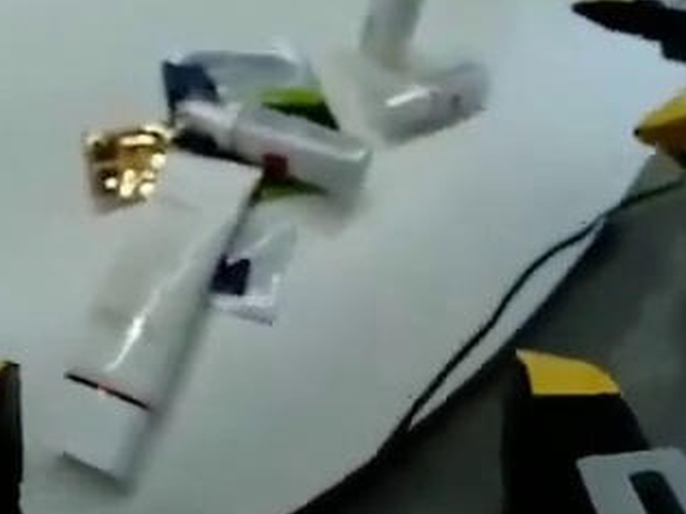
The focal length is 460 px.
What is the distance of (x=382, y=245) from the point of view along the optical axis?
280mm

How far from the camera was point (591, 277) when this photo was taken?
1.008 ft

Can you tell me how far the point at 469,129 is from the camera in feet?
1.178

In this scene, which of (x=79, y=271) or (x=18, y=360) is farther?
(x=79, y=271)

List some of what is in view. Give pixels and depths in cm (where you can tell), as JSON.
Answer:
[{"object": "gold wrapper", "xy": [127, 162], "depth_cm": 26.4}, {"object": "small flat sachet", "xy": [251, 271], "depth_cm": 24.9}, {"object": "short clear-capped bottle", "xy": [432, 96]}, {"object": "long white tube", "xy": [160, 308], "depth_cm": 20.0}, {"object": "black cable", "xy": [528, 273]}]

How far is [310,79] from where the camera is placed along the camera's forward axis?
346 mm

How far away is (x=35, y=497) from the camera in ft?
0.521

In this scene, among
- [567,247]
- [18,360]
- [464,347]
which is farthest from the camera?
[567,247]

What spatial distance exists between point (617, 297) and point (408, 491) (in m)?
0.208

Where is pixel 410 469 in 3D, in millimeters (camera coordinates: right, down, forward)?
(38, 108, 218)

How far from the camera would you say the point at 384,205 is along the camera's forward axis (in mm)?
296

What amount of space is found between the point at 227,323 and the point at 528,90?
1.200ft

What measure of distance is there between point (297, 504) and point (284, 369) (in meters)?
0.069

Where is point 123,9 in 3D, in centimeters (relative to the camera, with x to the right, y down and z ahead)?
(-20.6, -23.4, 35.9)

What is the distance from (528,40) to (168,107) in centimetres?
43.1

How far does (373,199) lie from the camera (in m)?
0.298

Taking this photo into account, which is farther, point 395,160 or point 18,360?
point 395,160

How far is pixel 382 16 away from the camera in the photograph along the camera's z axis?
0.342m
